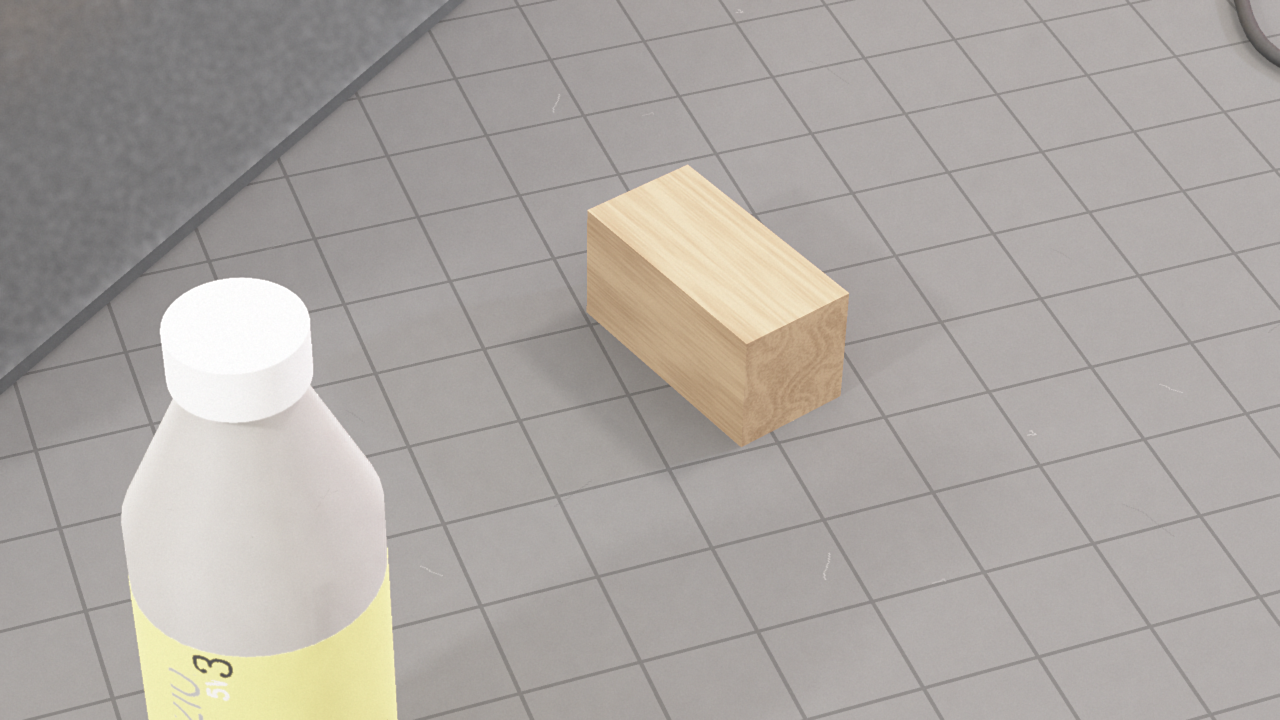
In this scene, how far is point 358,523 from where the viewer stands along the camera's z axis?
1.990ft

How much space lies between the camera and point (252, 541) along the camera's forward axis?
0.593 metres

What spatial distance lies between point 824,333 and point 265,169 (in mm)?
201

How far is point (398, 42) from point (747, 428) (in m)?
0.212

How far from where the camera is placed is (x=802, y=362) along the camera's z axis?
803mm

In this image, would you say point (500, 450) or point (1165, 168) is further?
point (1165, 168)

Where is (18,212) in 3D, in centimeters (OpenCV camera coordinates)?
(-16.3, -3.9, 75.6)

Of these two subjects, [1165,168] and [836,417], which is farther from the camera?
[1165,168]

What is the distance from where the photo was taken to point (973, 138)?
0.918 meters

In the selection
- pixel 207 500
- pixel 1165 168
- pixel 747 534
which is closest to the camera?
pixel 207 500

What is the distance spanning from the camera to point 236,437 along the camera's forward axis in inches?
23.07

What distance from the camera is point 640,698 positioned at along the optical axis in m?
0.735

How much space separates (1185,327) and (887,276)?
0.293 feet

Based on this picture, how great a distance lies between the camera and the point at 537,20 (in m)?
0.964

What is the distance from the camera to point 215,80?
821mm

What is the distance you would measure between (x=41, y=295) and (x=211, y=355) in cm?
24.0

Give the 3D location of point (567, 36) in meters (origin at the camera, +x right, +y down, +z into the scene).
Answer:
(-0.024, -0.107, 0.957)
